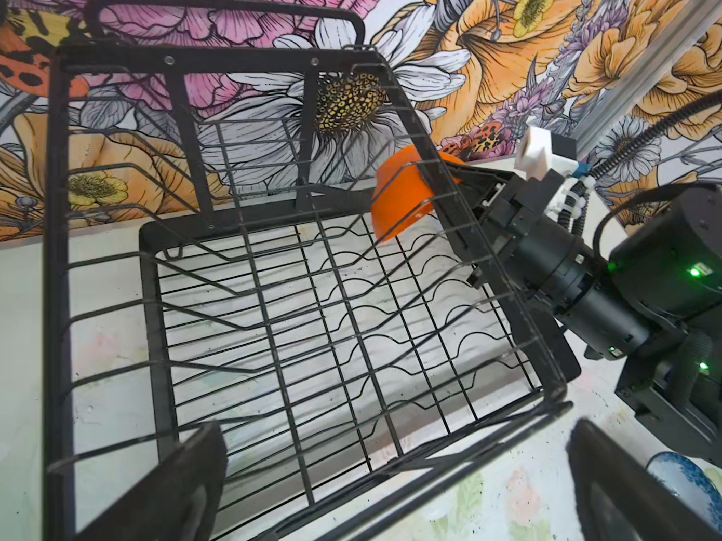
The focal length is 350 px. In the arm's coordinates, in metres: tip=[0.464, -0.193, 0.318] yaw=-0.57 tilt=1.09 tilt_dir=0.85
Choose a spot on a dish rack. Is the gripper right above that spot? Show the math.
Dish rack: at (326, 403)
Going straight down, the gripper lands at: (308, 488)
Error right in the picture ≈ 0.009 m
Error up in the picture ≈ 0.071 m
Picture right, in the arm's axes = (cos(yaw), sin(yaw)) = (cos(-0.57), sin(-0.57)) = (0.842, -0.540)
Picture up, in the arm's axes = (-sin(yaw), cos(yaw)) = (0.540, 0.842)
Move = error right * picture right + error up * picture up = 0.009 * (0.842, -0.540) + 0.071 * (0.540, 0.842) = (0.046, 0.055) m
Target = tip + move = (0.464, -0.193) + (0.046, 0.055) = (0.510, -0.138) m
Length of the move = sqrt(0.046^2 + 0.055^2) = 0.072 m
Lined up (within 0.02 m)? 0.072 >= 0.02, so no
